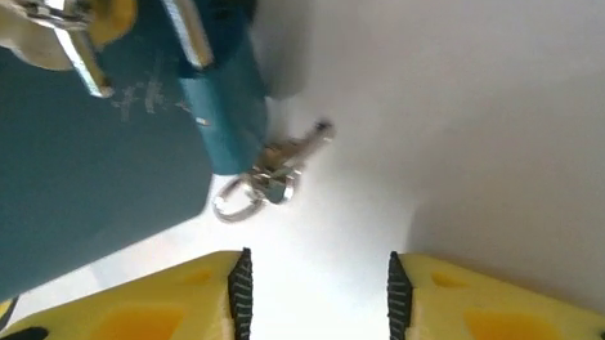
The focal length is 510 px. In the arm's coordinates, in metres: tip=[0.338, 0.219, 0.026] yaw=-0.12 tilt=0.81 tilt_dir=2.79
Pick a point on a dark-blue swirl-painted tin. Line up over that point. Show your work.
Dark-blue swirl-painted tin: at (59, 173)
Where the gripper would land: (373, 245)
Gap right in the picture ≈ -0.043 m
Gap up in the picture ≈ 0.016 m
Picture right, in the arm's axes = (cos(yaw), sin(yaw)) = (cos(-0.12), sin(-0.12)) = (0.993, -0.120)
Picture up, in the arm's axes = (-sin(yaw), cos(yaw)) = (0.120, 0.993)
Move = gap right · picture right + gap up · picture up = -0.043 · (0.993, -0.120) + 0.016 · (0.120, 0.993) = (-0.041, 0.021) m
Goal = tip + move = (0.338, 0.219) + (-0.041, 0.021) = (0.297, 0.240) m
Distance to move = √((-0.041)² + 0.021²) = 0.046 m
Already lined up (within 0.02 m)? 0.046 ≥ 0.02, so no
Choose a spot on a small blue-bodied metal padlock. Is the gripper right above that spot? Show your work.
Small blue-bodied metal padlock: at (220, 108)
Where the gripper would land: (373, 245)
Gap right in the picture ≈ -0.020 m
Gap up in the picture ≈ 0.030 m
Picture right, in the arm's axes = (cos(yaw), sin(yaw)) = (cos(-0.12), sin(-0.12)) = (0.993, -0.120)
Picture up, in the arm's axes = (-sin(yaw), cos(yaw)) = (0.120, 0.993)
Move = gap right · picture right + gap up · picture up = -0.020 · (0.993, -0.120) + 0.030 · (0.120, 0.993) = (-0.016, 0.032) m
Goal = tip + move = (0.338, 0.219) + (-0.016, 0.032) = (0.322, 0.251) m
Distance to move = √((-0.016)² + 0.032²) = 0.036 m
Lined up (within 0.02 m)? 0.036 ≥ 0.02, so no
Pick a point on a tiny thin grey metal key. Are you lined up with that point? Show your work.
Tiny thin grey metal key: at (274, 166)
Where the gripper would land: (373, 245)
Gap right in the picture ≈ -0.023 m
Gap up in the picture ≈ 0.012 m
Picture right, in the arm's axes = (cos(yaw), sin(yaw)) = (cos(-0.12), sin(-0.12)) = (0.993, -0.120)
Picture up, in the arm's axes = (-sin(yaw), cos(yaw)) = (0.120, 0.993)
Move = gap right · picture right + gap up · picture up = -0.023 · (0.993, -0.120) + 0.012 · (0.120, 0.993) = (-0.021, 0.015) m
Goal = tip + move = (0.338, 0.219) + (-0.021, 0.015) = (0.317, 0.234) m
Distance to move = √((-0.021)² + 0.015²) = 0.026 m
Lined up (within 0.02 m)? 0.026 ≥ 0.02, so no
